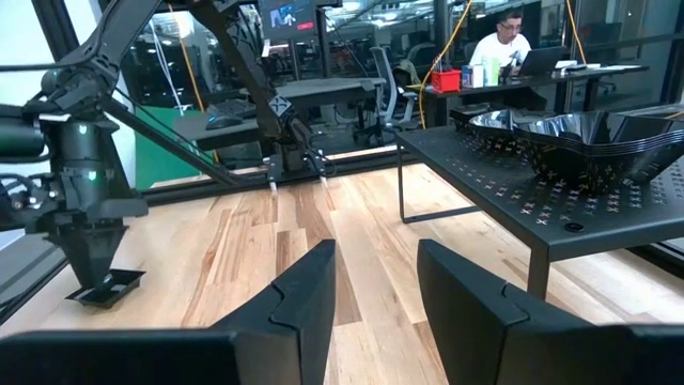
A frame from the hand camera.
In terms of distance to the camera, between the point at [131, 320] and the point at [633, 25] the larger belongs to the point at [633, 25].
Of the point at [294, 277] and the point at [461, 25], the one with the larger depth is the point at [461, 25].
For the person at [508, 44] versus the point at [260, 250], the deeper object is the person at [508, 44].
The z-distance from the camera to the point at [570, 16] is 2.94 metres.
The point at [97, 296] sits 0.41 metres from the camera.
